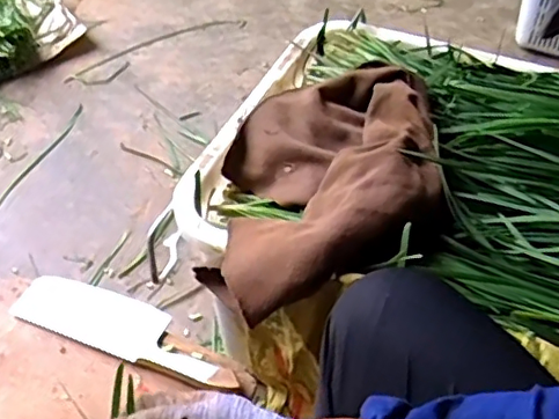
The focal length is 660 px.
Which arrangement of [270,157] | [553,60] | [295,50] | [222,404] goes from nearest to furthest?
[222,404]
[270,157]
[295,50]
[553,60]

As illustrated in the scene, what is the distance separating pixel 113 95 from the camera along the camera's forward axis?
4.723 feet

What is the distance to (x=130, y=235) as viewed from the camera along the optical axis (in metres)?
1.17

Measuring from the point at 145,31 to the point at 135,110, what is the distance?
1.138ft

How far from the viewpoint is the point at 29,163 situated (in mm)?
1317

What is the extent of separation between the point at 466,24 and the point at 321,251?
4.064 ft

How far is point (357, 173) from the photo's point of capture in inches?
28.00

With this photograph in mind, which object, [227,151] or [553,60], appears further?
[553,60]

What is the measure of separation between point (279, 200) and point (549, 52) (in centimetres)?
107.0

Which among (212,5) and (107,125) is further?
(212,5)

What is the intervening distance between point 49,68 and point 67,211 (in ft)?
1.49

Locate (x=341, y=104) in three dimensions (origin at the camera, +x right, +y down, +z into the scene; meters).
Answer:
(0.079, -0.132, 0.831)

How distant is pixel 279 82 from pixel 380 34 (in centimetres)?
16.9

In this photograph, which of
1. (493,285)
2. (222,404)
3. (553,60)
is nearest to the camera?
(222,404)

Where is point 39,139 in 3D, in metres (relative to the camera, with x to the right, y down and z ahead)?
(-0.500, -0.146, 1.359)

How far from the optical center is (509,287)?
67.1cm

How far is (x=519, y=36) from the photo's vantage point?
161.1 cm

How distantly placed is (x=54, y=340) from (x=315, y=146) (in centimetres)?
37.4

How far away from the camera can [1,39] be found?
1.45m

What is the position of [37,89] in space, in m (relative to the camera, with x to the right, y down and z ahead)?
(-0.550, -0.272, 1.478)

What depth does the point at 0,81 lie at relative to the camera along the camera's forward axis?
58.06 inches

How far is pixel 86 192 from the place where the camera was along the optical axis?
1291mm

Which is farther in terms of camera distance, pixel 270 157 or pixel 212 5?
pixel 212 5
